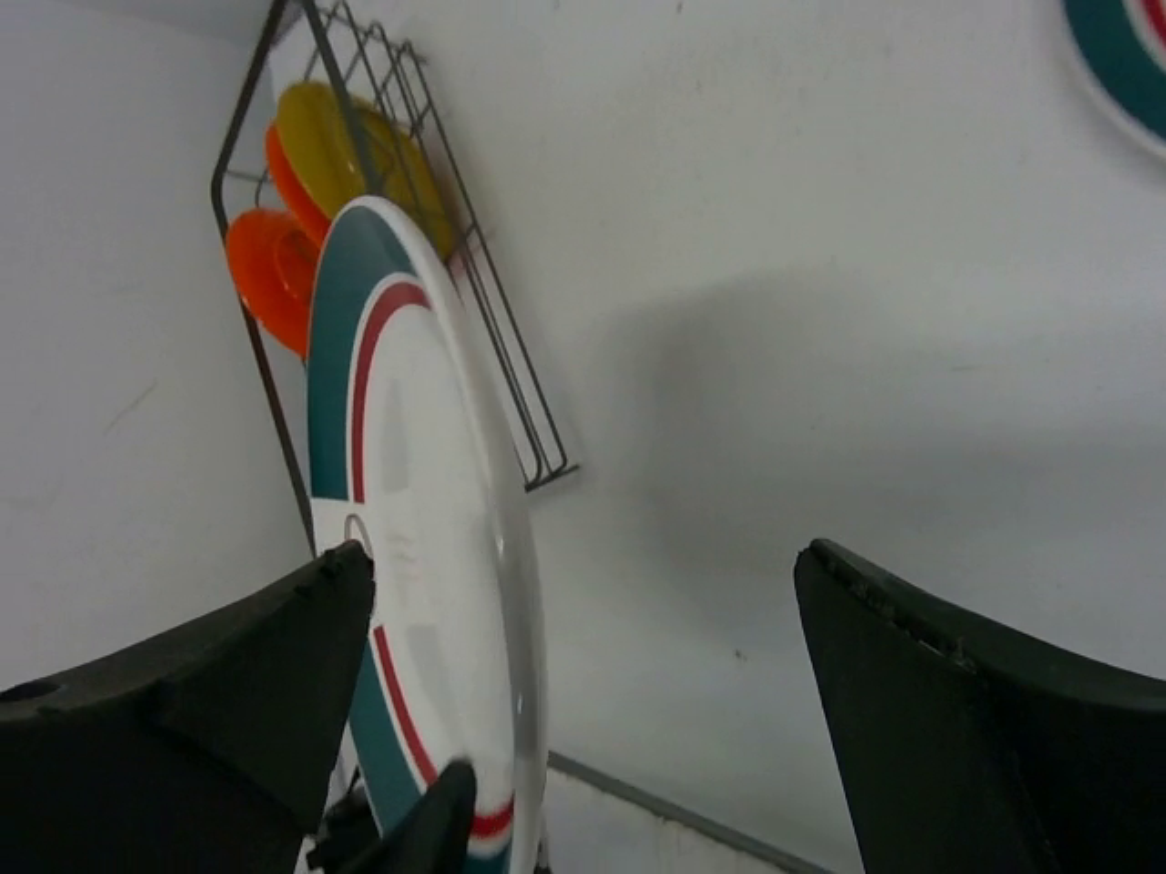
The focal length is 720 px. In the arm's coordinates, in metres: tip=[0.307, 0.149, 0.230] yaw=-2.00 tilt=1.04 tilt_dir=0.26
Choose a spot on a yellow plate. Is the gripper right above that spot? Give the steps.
Yellow plate: pixel (310, 122)
Spot straight below the gripper: (981, 445)
Offset right in the picture ~ -0.349 m
Offset up in the picture ~ 0.188 m
Picture right, in the arm's axes = (cos(yaw), sin(yaw)) = (cos(-2.00), sin(-2.00)) = (-0.416, -0.909)
Picture up, in the arm's axes = (-sin(yaw), cos(yaw)) = (0.909, -0.416)
Move = offset right * picture right + offset up * picture up = -0.349 * (-0.416, -0.909) + 0.188 * (0.909, -0.416) = (0.316, 0.239) m
New position = tip + move = (0.307, 0.149) + (0.316, 0.239) = (0.623, 0.388) m
Length of the move = sqrt(0.316**2 + 0.239**2) = 0.396 m
Lined up (within 0.02 m)? 0.396 >= 0.02, so no
